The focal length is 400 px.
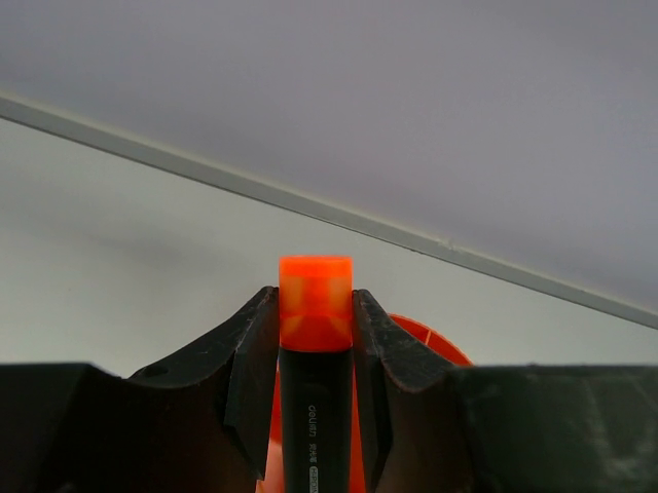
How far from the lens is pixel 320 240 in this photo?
1.298 ft

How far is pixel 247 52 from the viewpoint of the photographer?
325 millimetres

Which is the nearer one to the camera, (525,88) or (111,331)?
(111,331)

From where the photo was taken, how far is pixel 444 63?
31.1 centimetres

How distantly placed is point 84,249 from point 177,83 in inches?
6.45

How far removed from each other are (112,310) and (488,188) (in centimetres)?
35.5

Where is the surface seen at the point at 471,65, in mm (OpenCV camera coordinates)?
(108, -145, 310)

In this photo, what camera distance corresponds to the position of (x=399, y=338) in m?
0.094

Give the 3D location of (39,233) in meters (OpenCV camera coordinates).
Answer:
(-0.226, -0.014, 0.307)

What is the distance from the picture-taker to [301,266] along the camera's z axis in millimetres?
138

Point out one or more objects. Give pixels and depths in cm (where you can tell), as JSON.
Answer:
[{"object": "orange-capped marker", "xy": [314, 303], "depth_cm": 13.7}, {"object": "orange cup", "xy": [436, 341]}]

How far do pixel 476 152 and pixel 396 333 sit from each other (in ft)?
1.052

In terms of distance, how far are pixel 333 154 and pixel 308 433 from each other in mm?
301

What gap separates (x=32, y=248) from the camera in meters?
0.299

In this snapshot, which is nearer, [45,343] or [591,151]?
[45,343]

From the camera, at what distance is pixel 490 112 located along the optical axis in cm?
34.0

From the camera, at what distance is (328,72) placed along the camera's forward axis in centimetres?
33.0

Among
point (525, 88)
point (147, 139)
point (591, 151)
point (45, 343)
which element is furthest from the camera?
point (147, 139)
